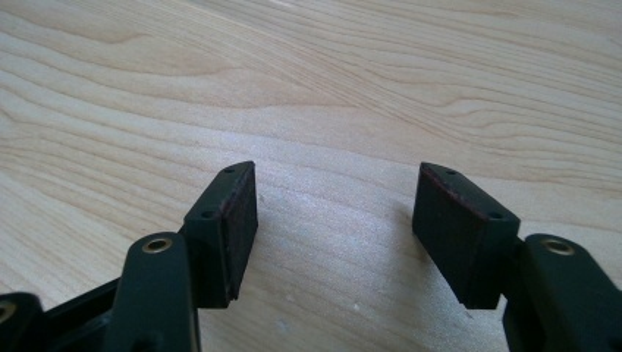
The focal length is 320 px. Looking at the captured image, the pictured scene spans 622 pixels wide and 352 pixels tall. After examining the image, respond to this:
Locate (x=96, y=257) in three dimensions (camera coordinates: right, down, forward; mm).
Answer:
(-70, 27, 103)

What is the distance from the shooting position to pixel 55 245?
4.12 inches

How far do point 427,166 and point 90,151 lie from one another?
0.123 metres

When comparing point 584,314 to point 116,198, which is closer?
point 584,314

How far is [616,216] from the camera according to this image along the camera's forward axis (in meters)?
0.114

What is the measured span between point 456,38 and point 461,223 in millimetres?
122

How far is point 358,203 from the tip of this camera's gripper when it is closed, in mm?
9

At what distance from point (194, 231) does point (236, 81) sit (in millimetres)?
94

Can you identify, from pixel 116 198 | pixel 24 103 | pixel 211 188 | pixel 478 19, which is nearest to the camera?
pixel 211 188

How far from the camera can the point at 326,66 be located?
0.482 ft

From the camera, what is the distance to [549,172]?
12.2cm

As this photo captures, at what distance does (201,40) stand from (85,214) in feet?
0.309

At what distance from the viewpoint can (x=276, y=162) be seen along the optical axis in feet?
0.400

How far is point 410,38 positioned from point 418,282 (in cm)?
11.7

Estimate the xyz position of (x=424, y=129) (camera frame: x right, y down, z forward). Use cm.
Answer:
(4.7, -1.9, 13.1)

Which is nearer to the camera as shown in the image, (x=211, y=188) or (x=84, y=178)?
(x=211, y=188)

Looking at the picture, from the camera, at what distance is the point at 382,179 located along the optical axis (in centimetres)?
11.9

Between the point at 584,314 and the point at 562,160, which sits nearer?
the point at 584,314

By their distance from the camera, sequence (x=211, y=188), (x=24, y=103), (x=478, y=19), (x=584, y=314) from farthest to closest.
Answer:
(x=478, y=19)
(x=24, y=103)
(x=211, y=188)
(x=584, y=314)

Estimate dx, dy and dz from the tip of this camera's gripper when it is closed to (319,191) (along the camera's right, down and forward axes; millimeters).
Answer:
(-6, -1, 4)

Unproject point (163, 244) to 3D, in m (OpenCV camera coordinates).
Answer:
(-0.030, 0.014, 0.065)

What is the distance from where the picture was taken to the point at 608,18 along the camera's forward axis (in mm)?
167

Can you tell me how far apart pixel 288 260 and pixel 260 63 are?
9.2cm

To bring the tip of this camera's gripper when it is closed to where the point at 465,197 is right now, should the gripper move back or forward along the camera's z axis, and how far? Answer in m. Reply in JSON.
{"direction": "back", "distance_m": 0.039}

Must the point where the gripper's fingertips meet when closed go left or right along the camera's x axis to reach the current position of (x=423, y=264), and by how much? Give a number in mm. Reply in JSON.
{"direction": "right", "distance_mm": 28}

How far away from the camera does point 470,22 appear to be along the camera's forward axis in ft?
0.538

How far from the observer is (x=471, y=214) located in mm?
69
